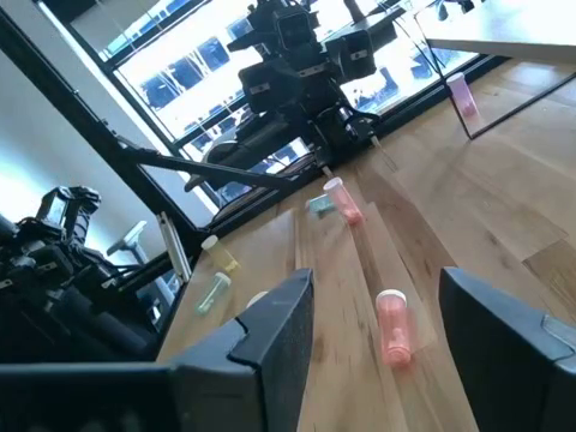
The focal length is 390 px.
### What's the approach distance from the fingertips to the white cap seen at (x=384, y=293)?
7.8 in

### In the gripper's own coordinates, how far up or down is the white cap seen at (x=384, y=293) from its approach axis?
down: 5.0 in

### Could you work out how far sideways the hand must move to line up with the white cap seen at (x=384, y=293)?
right: 0.9 in

